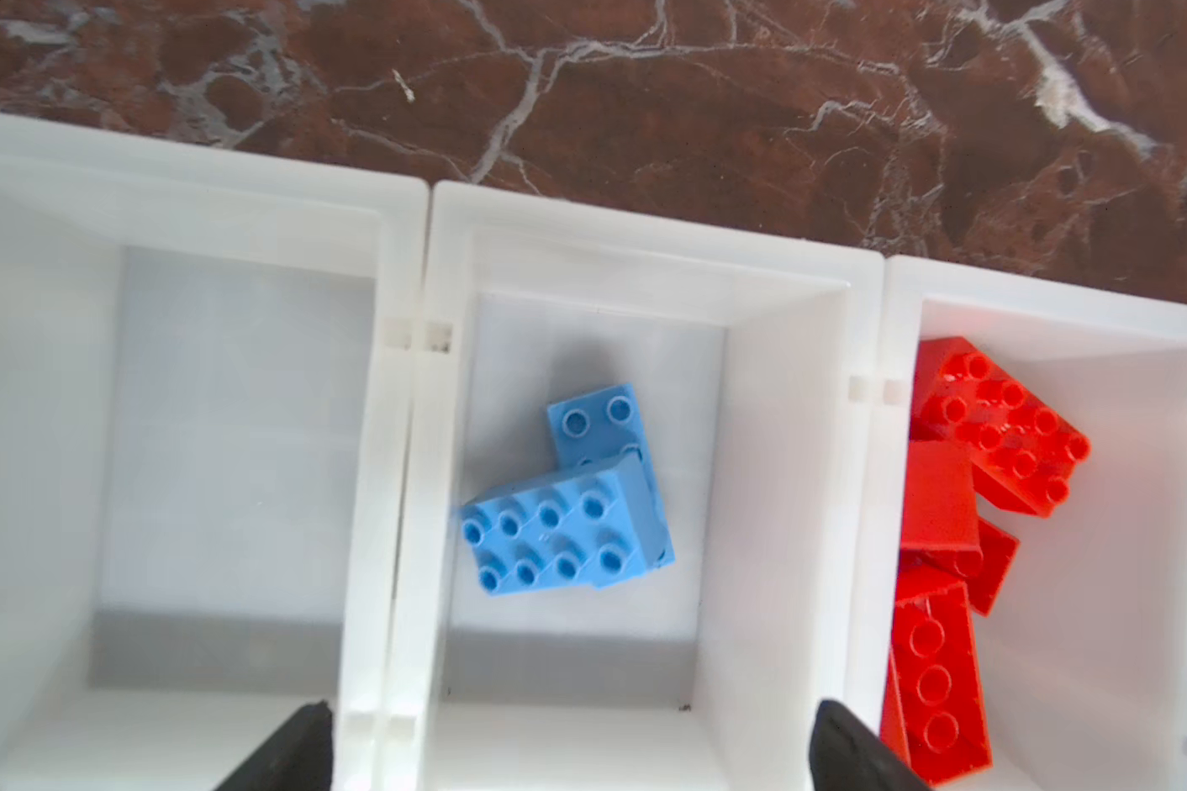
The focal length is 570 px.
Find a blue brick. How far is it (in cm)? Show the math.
Pixel: (569, 528)
Edge pixels: (475, 558), (654, 508)
Size in the image = √((654 - 475)² + (558 - 508)²) = 186 px
True size ≈ 6.2 cm
Depth = focal length × true size / size in the image = 570 × 6.2 / 186 = 19.0 cm
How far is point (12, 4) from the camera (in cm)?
19.1
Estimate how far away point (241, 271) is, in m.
0.200
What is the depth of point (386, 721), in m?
0.136
